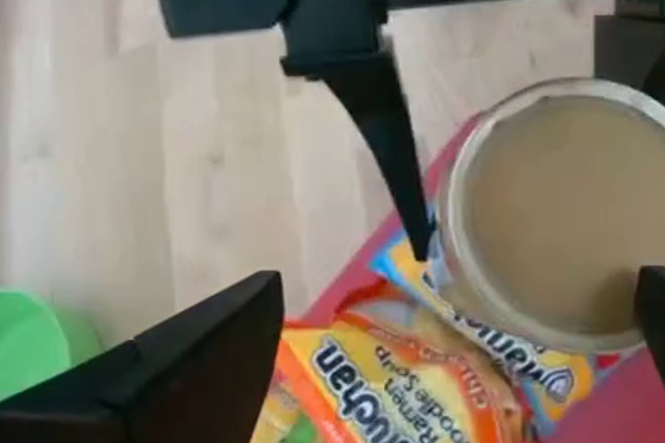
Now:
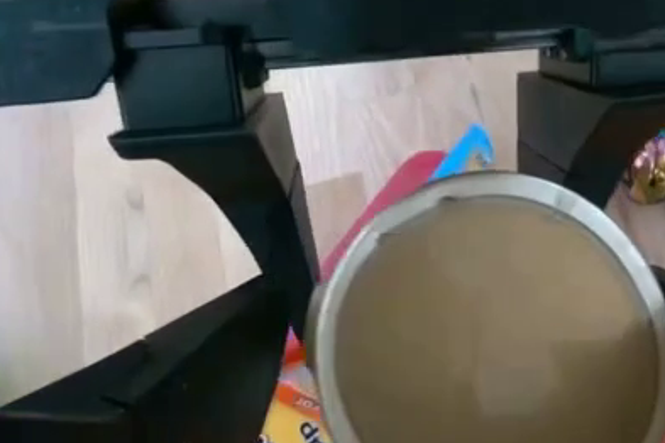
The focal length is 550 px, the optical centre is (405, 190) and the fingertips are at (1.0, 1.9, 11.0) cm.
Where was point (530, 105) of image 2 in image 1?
[605, 42]
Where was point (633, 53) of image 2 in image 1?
out of view
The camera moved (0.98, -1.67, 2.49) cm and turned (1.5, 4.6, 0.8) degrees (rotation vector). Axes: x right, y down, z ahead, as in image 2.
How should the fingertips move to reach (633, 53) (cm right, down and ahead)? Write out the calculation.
Same point in image 1: out of view, so can't triangulate
Depth by eye: about 11.9 cm
Right of the camera = (x - centre x) * depth / focal length = (633 - 405) * 11.9 / 550 = 4.9 cm
Down from the camera = (y - centre y) * depth / focal length = (53 - 190) * 11.9 / 550 = -3.0 cm
Offset = (right, down, depth) - fingertips = (4.9, -3.0, 11.9) - (1.0, 1.9, 11.0) = (3.9, -4.9, 0.9) cm
Between the fingers? no
